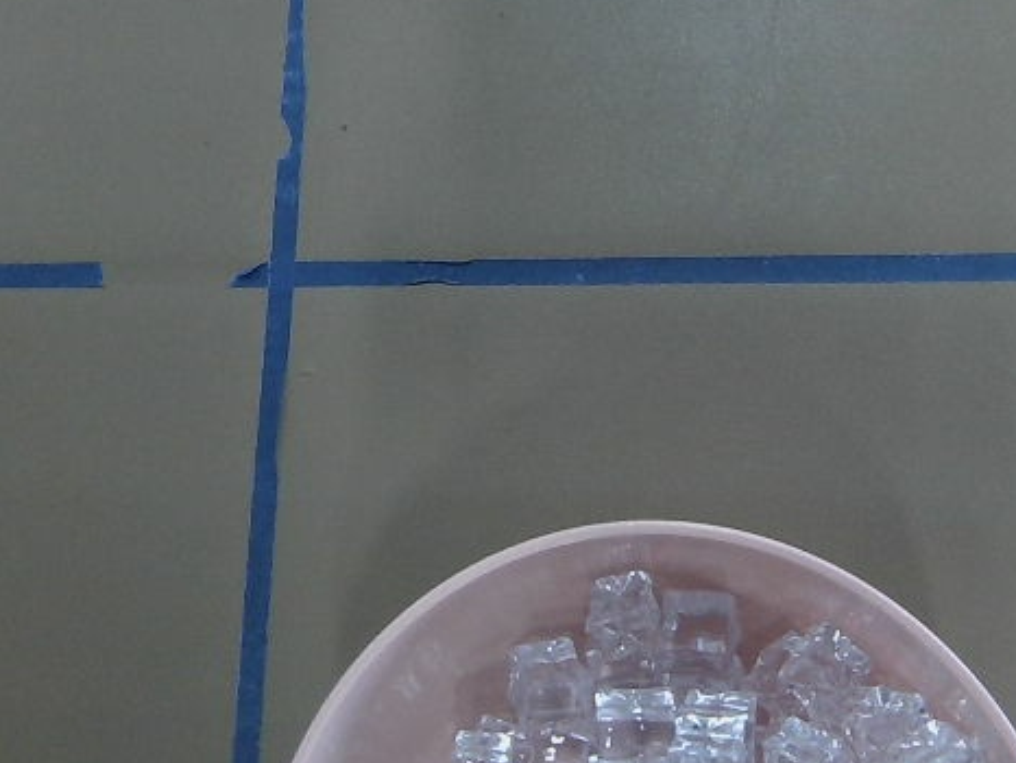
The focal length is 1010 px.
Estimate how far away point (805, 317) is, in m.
0.36
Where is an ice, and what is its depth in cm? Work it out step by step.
Location: (550, 683)
Edge pixels: (508, 691), (587, 675)
Size in pixels = √((587 - 508)² + (691 - 675)²) = 81 px
Actual size ≈ 2.7 cm
Distance = focal length × actual size / size in pixels = 1010 × 2.7 / 81 = 33.7 cm
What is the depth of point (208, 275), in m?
0.39
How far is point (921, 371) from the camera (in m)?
0.36
